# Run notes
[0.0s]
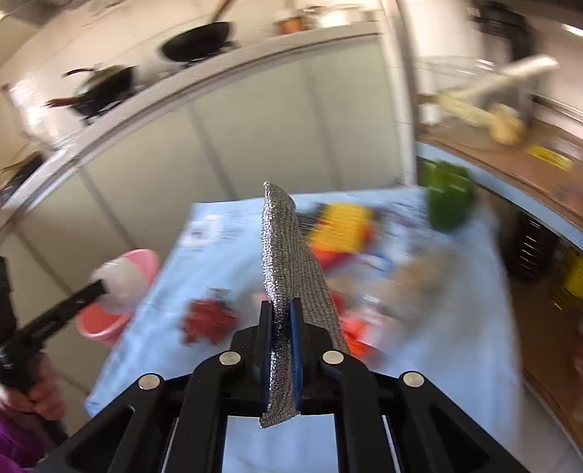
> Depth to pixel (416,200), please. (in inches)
14.0 in.
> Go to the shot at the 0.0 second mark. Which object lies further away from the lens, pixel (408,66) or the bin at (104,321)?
The bin at (104,321).
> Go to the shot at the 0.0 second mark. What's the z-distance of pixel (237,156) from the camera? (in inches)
31.7 in.
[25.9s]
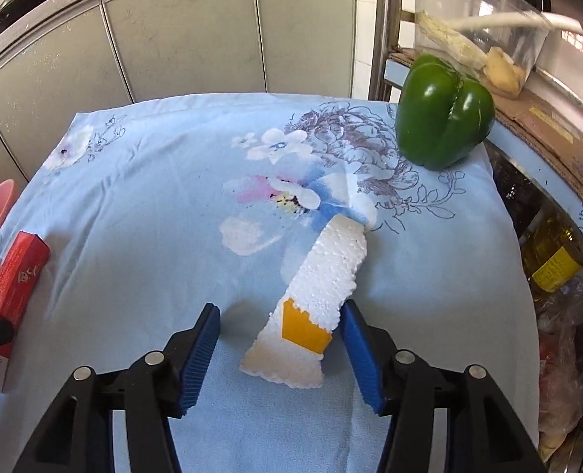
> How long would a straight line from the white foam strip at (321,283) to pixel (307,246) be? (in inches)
1.4 in.
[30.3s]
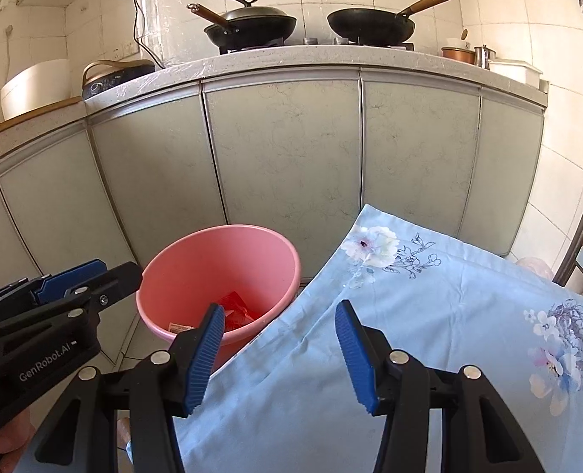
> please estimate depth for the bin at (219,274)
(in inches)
17.3 in.
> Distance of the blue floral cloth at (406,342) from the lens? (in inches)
9.0 in.
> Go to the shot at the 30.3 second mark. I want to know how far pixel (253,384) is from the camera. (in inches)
8.0 in.
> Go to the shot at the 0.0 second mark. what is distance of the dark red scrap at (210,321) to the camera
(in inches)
10.8 in.
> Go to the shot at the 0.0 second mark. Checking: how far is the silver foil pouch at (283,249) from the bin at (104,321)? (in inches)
20.7 in.
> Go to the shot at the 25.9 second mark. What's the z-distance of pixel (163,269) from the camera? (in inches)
5.5 in.
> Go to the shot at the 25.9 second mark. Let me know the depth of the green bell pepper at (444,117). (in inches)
5.5 in.
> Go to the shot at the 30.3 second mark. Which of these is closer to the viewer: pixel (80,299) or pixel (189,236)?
Pixel (80,299).
